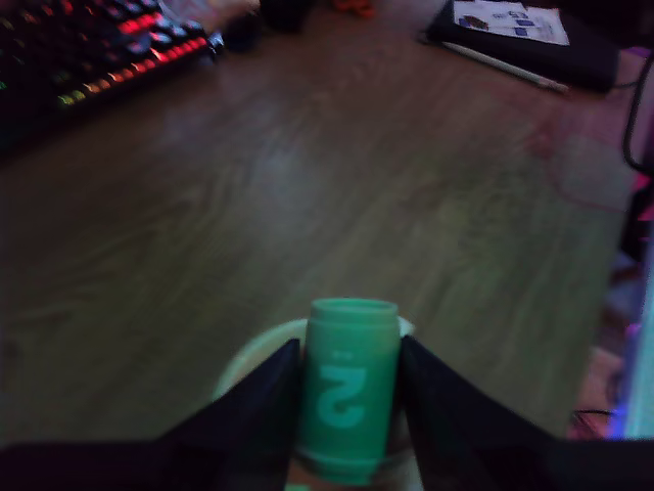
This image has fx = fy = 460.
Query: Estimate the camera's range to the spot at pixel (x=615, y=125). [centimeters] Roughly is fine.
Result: 46cm
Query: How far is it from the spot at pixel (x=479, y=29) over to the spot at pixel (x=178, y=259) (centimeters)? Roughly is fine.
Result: 44cm
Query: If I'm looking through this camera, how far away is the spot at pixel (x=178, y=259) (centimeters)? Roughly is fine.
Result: 30cm
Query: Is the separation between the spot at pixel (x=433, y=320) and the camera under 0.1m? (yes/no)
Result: no
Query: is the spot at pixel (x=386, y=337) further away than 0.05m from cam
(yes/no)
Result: yes
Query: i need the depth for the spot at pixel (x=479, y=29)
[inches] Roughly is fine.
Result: 21in
